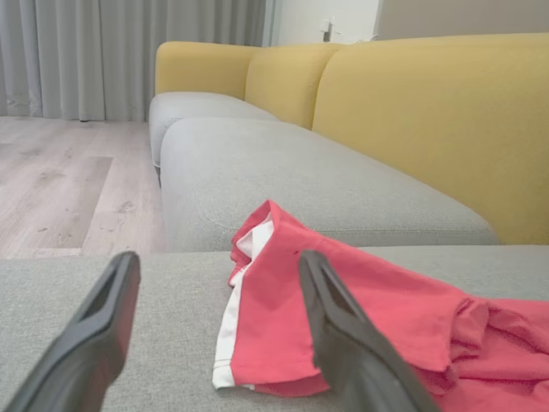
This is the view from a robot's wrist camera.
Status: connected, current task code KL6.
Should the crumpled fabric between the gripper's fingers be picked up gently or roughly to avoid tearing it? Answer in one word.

Gently

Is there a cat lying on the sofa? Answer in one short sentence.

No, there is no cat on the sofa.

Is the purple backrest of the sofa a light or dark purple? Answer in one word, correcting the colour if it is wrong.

Yellow

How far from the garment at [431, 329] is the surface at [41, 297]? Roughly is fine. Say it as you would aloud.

one foot

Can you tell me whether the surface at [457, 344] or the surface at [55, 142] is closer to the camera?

the surface at [457, 344]

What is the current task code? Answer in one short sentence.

The current task code is KL6.

